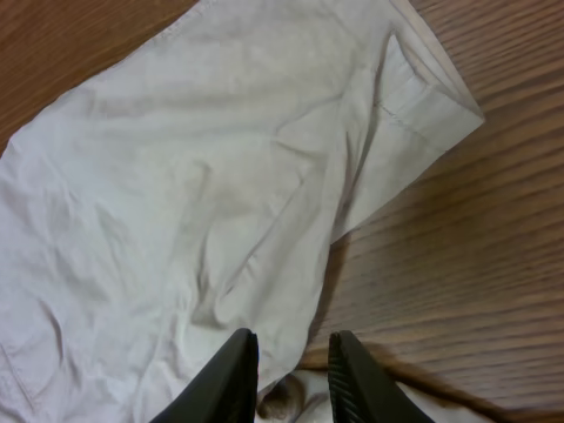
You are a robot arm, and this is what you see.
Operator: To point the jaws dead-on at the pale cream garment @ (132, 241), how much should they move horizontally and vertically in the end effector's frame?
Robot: Go 12.8 centimeters to the left and 7.8 centimeters down.
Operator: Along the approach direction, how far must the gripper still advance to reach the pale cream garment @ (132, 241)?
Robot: 19.3 centimeters forward.
